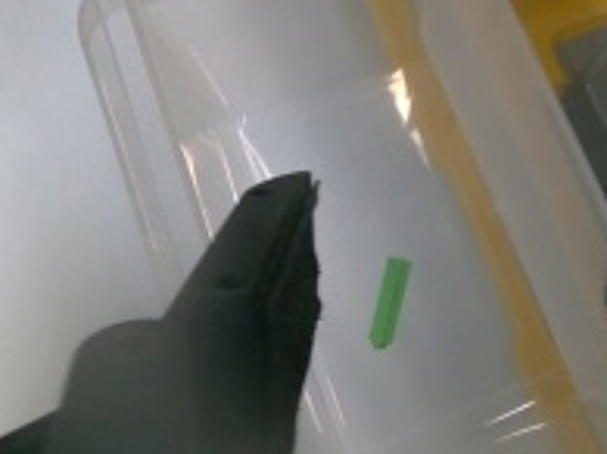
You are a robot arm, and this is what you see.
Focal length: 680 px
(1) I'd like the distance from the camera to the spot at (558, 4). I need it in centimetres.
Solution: 19.6 cm
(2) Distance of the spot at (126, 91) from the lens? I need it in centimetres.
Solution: 12.8 cm
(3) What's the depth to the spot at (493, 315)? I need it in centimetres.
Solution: 30.3 cm
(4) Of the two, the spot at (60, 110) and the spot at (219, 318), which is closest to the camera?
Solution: The spot at (219, 318)
